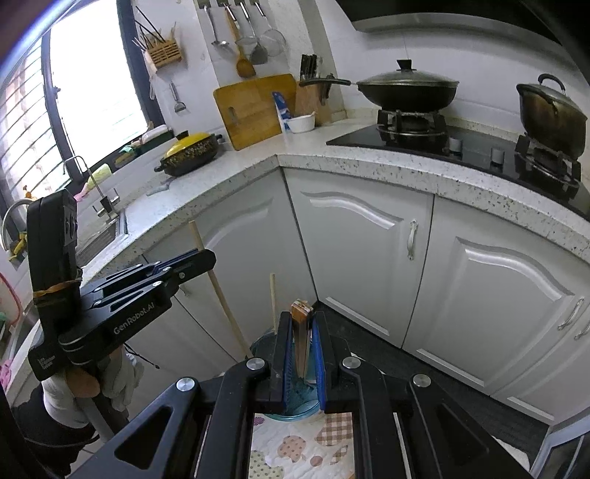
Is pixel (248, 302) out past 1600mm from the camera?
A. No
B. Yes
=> A.
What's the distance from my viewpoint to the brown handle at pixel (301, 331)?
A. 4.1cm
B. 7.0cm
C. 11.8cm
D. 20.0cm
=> C.
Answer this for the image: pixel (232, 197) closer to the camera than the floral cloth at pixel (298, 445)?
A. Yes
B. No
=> B.
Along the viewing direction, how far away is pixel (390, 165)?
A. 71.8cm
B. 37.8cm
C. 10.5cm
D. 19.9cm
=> B.
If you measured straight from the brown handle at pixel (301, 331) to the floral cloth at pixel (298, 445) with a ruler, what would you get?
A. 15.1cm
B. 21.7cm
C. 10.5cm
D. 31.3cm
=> D.
